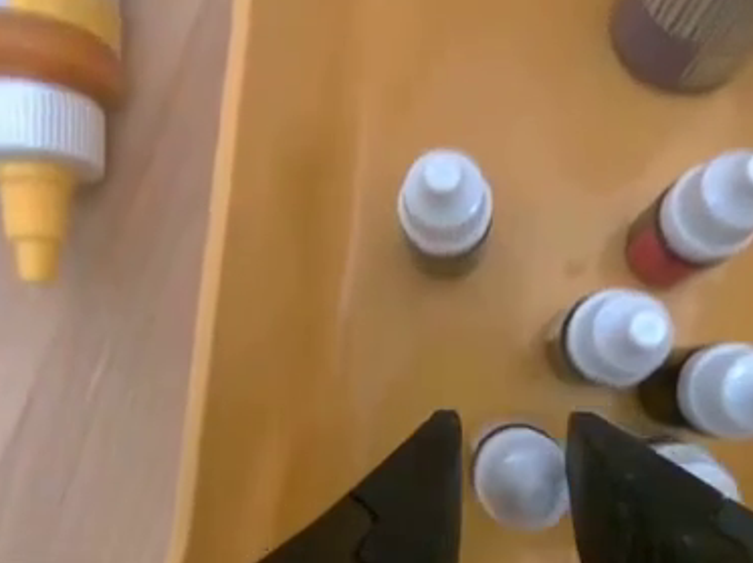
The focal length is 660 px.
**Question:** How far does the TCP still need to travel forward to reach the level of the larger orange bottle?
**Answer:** 4.9 cm along the approach axis.

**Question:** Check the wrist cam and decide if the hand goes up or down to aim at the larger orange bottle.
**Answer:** It has to go up to point at the larger orange bottle.

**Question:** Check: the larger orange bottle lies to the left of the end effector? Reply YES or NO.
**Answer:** YES.

